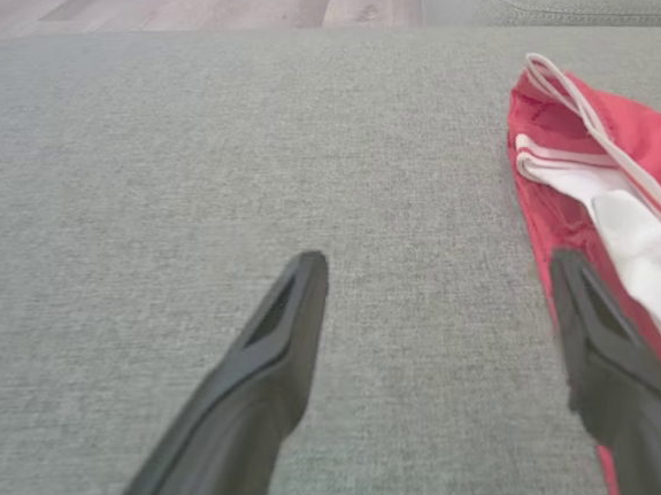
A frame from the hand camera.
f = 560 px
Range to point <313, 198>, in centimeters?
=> 21.5
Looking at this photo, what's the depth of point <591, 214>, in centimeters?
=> 15.1
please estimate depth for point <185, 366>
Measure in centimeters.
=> 16.7
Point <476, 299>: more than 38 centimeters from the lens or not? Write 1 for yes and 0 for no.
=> 0
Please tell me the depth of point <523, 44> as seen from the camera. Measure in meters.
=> 0.320
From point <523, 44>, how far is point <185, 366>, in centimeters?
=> 26.8
